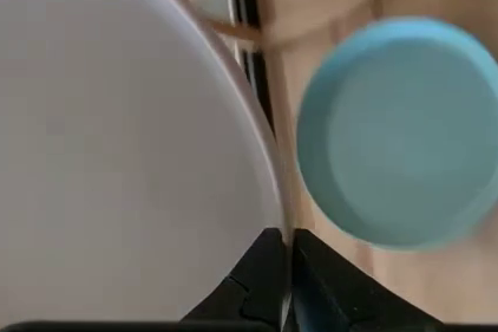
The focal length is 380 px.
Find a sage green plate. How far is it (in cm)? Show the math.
Pixel: (407, 135)
Opposite edges: (407, 18), (407, 248)
Apparent span = 248 - 18 = 230 px
Real span ≈ 18.3 cm
Distance from the camera = focal length × real span / apparent span = 380 × 18.3 / 230 = 30.2 cm
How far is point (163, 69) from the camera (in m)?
0.109
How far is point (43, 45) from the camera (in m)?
0.122
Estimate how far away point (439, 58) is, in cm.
29.5
